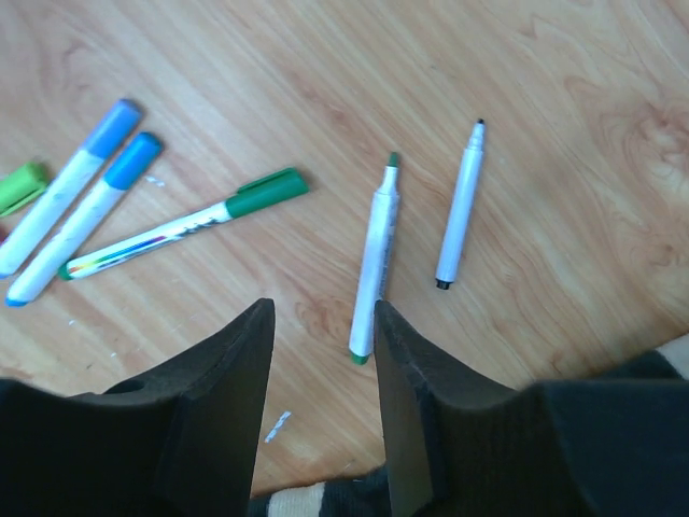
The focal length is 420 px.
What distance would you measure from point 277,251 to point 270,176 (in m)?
0.04

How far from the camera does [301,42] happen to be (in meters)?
0.20

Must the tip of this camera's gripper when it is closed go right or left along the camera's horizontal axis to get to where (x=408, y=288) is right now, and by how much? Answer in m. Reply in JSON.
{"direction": "right", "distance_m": 0.042}

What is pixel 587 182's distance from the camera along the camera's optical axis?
0.21 meters

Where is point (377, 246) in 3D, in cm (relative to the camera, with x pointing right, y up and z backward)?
(1.8, 0.5, -21.0)

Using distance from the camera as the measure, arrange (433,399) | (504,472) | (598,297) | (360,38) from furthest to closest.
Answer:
(598,297)
(360,38)
(433,399)
(504,472)

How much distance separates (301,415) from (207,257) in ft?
0.35

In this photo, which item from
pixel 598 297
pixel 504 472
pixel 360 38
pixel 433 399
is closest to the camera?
pixel 504 472

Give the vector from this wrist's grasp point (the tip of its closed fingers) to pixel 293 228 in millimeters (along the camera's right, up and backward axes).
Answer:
(-19, 34, -70)

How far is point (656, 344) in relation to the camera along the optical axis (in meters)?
0.23

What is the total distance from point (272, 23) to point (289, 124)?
46 mm

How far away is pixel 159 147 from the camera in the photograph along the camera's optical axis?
0.677 feet

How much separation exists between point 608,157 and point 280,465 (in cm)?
25.1

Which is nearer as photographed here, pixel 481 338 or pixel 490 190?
pixel 490 190

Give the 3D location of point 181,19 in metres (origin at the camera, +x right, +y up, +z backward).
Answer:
(-0.076, 0.111, -0.196)

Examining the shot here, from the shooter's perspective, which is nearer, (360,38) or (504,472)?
(504,472)

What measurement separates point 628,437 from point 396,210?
18.8 centimetres

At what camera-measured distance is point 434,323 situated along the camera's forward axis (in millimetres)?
230

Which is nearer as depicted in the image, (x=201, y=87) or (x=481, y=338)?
(x=201, y=87)

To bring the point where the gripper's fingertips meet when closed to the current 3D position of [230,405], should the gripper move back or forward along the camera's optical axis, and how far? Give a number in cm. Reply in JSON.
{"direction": "back", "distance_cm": 5.9}

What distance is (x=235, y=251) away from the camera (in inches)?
8.80

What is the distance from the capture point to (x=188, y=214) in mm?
213

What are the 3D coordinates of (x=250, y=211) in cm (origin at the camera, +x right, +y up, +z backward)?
(-4.5, 2.2, -21.0)

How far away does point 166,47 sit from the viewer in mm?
199

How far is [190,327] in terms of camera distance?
0.773 feet

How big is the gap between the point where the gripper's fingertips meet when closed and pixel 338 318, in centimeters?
8.3

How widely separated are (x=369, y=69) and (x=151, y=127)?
11.2 cm
